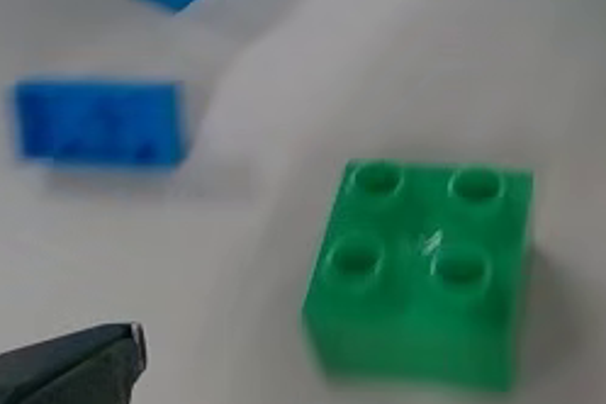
> How far into the scene is the green block, counting from the camera? No need to be exact.
14 cm.
> From this photo, how wide is the green block? No need to be exact.
3 cm.
